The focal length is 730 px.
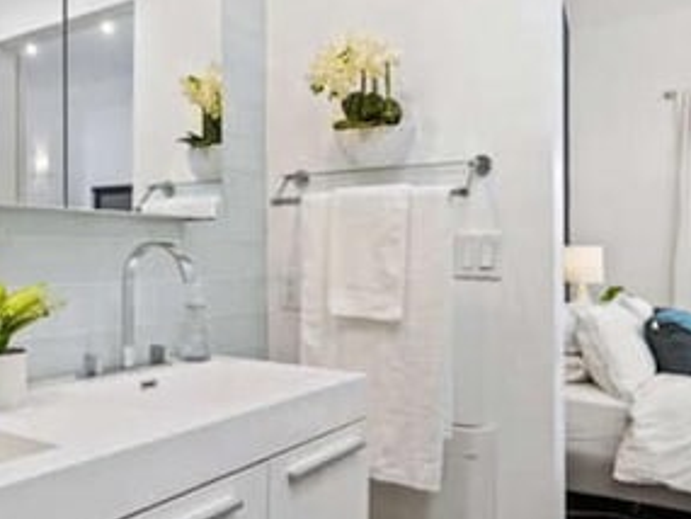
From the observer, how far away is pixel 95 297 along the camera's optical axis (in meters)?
1.61

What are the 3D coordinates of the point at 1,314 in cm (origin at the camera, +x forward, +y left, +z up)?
(120, 60, -10)

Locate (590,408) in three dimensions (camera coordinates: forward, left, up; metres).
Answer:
(3.10, -0.94, -0.59)

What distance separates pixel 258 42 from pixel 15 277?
1.08 m

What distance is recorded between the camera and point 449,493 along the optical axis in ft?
6.25

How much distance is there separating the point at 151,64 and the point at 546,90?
0.94m

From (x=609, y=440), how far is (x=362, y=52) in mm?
1947

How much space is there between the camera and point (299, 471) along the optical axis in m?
1.31

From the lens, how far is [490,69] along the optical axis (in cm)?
188

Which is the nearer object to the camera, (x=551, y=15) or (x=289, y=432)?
(x=289, y=432)

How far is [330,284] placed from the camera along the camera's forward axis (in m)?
1.93

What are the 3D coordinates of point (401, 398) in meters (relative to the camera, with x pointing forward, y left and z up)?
(1.84, -0.12, -0.34)

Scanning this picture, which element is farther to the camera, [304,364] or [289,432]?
[304,364]

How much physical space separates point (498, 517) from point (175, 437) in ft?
3.69

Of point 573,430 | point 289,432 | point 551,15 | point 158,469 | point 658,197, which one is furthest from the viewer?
point 658,197

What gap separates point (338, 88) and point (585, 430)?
1.87 m

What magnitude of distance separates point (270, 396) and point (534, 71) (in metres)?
1.04

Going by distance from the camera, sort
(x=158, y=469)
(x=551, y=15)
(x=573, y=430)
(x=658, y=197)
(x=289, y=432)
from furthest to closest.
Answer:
1. (x=658, y=197)
2. (x=573, y=430)
3. (x=551, y=15)
4. (x=289, y=432)
5. (x=158, y=469)

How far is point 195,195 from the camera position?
1.86 meters

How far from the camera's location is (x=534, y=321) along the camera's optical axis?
6.07 ft

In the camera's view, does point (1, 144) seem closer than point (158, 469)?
No

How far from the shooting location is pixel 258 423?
120 centimetres

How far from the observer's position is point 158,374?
5.33 feet
